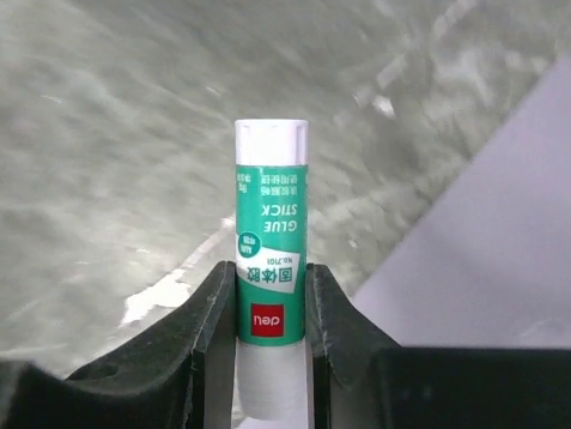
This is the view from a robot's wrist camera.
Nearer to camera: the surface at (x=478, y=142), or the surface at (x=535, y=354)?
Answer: surface at (x=535, y=354)
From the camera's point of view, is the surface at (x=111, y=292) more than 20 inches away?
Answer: Nope.
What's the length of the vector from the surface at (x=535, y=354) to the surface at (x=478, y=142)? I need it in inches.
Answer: 7.8
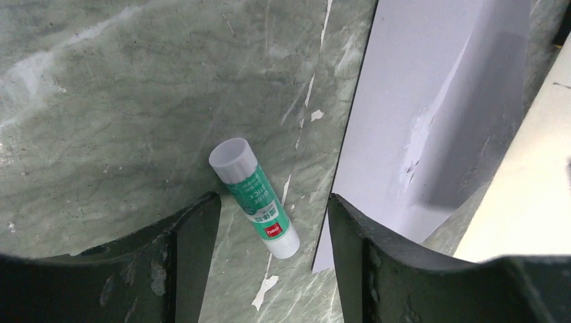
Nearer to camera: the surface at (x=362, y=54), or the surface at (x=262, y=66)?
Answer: surface at (x=262, y=66)
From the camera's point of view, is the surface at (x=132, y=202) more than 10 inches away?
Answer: Nope.
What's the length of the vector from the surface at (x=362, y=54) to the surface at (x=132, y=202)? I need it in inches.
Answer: 5.5
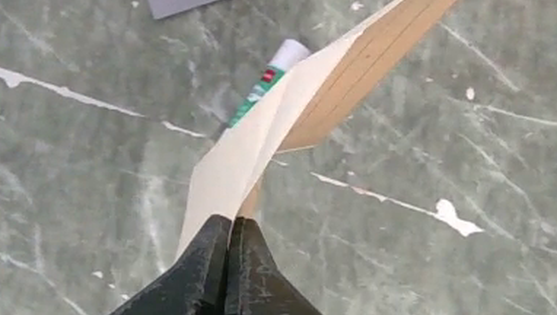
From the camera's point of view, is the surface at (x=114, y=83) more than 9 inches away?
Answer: Yep.
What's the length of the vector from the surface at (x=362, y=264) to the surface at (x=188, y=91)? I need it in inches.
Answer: 6.1
